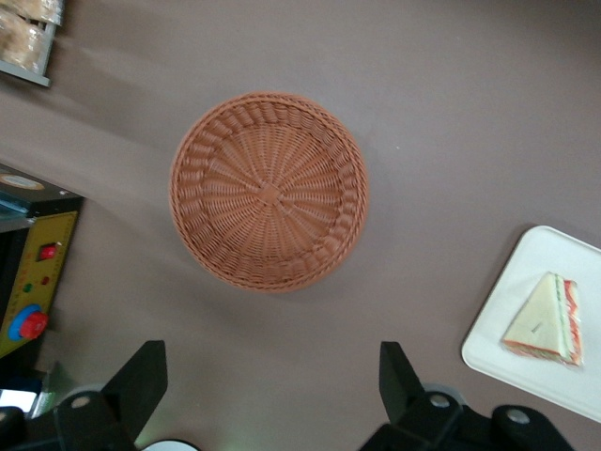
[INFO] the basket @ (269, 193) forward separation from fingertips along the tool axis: 42 centimetres
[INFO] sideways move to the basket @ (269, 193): left 4 centimetres
